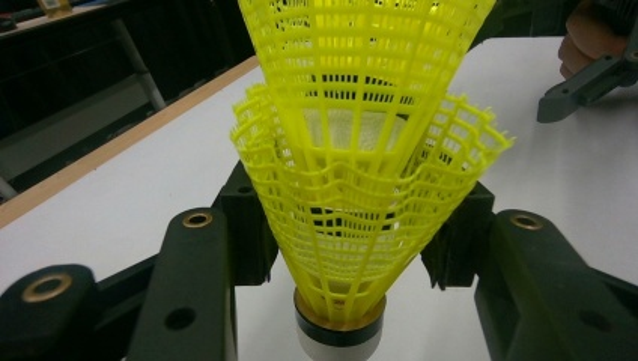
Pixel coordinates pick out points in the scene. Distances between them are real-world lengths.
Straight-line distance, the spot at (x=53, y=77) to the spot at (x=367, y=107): 1882 millimetres.
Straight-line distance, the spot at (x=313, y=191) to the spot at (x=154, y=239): 227 millimetres.
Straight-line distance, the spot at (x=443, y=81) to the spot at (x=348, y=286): 51 millimetres.
